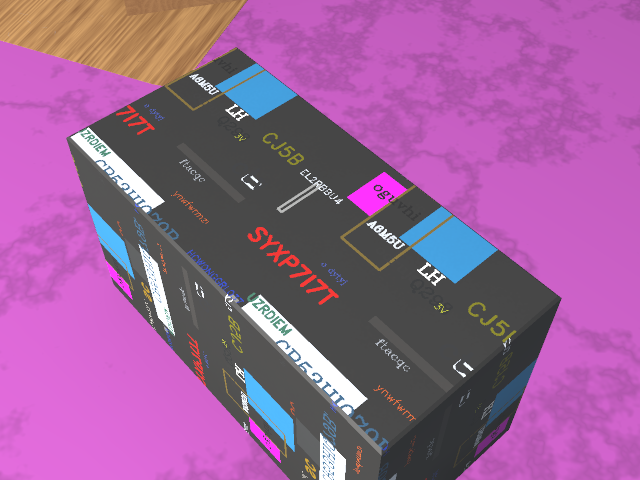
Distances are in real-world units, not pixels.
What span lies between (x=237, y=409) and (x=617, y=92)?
0.213 m

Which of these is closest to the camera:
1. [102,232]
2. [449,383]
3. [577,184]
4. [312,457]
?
[449,383]

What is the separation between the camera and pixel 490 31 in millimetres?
376

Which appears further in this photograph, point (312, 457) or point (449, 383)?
point (312, 457)

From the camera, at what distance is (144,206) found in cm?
21.5

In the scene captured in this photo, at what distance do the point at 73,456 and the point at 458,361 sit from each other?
0.126 meters

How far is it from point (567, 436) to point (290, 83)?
183 millimetres

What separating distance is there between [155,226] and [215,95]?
0.164 ft

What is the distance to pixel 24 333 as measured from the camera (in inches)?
10.83

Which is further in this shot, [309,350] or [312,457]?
[312,457]

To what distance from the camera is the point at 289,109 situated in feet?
0.783

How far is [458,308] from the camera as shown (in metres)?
0.196

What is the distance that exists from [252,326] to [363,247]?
0.035 meters

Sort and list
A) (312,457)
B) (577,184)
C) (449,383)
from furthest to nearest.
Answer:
(577,184), (312,457), (449,383)

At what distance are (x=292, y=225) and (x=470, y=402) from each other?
62mm

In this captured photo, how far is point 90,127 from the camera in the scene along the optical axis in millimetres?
234

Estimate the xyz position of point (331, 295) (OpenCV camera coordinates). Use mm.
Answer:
(3, 13, 198)

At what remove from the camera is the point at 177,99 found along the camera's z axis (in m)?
0.241

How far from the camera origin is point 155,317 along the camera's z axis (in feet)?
0.869

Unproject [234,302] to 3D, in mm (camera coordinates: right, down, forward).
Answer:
(-20, 15, 197)

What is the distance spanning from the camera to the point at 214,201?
0.217 meters

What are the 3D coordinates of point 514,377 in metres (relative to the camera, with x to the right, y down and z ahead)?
(0.050, 0.035, 0.216)

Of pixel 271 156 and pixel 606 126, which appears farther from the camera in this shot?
pixel 606 126
